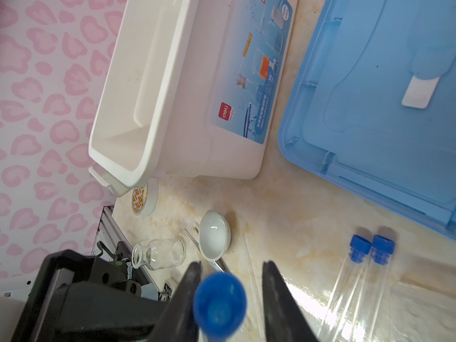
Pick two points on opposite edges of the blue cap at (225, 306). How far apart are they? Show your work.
Physical span ≈ 1.7 cm
Edges: (193, 306), (246, 306)
Span in pixels = 246 − 193 = 53 px
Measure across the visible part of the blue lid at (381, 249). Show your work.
Physical span ≈ 2.2 cm
Edges: (377, 263), (386, 237)
Span in pixels = √((386 − 377)² + (263 − 237)²) = 28 px
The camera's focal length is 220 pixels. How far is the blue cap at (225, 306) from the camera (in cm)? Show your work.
Distance = focal length × physical span / span in pixels = 220 × 1.7 / 53 = 7.1 cm
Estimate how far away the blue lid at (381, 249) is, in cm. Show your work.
Distance = focal length × physical span / span in pixels = 220 × 2.2 / 28 = 17.3 cm
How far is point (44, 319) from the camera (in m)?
0.112
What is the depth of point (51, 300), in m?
0.116
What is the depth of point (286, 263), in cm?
25.7
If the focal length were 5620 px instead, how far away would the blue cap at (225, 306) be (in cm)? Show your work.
Distance = focal length × physical span / span in pixels = 5620 × 1.7 / 53 = 180.3 cm
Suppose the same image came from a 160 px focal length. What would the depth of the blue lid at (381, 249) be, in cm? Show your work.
Distance = focal length × physical span / span in pixels = 160 × 2.2 / 28 = 12.6 cm
